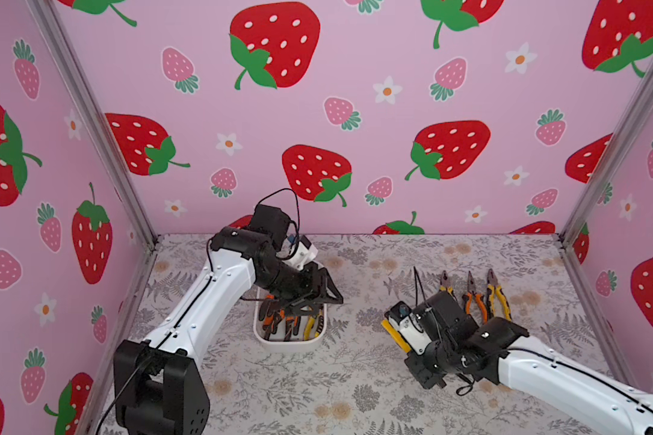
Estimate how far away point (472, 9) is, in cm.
82.6
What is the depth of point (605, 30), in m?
0.859
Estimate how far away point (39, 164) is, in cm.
81.5
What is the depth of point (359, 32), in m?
0.867
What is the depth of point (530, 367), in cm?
54.0
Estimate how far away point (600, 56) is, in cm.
88.8
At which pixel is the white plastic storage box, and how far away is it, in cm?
(269, 345), 97.2 cm
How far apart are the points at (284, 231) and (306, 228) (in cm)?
50.5
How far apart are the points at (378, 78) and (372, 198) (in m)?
0.322
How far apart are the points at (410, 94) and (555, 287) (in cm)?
60.9
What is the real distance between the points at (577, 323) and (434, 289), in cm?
34.5
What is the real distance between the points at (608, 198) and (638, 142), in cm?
14.6
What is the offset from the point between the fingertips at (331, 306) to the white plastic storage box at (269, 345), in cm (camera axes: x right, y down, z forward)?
-14.0, 9.5, 13.0
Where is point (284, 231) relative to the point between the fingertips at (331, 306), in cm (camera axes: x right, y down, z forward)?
-8.0, -13.3, -9.6
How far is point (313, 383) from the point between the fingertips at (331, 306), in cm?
21.3
